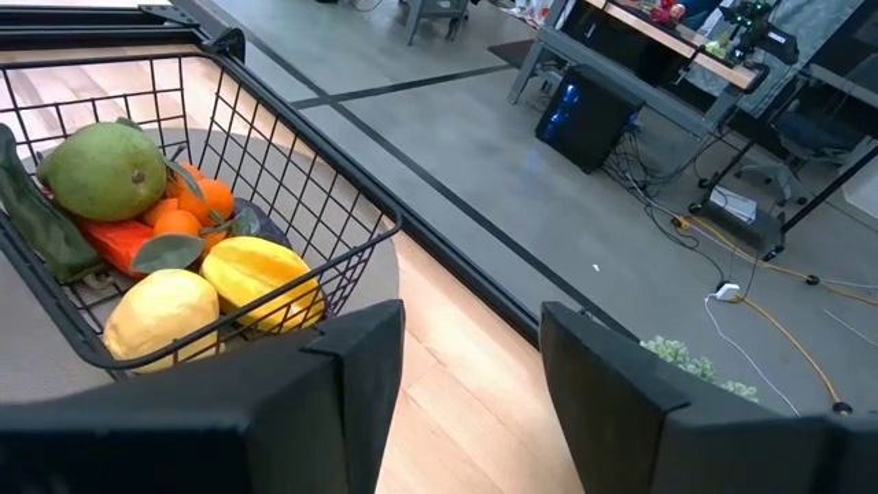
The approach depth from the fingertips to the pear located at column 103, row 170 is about 23.7 centimetres.
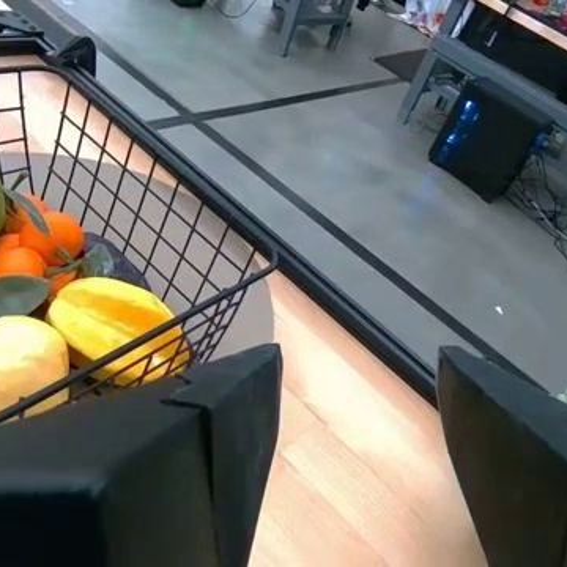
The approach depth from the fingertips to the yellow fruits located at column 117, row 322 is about 21.6 centimetres.
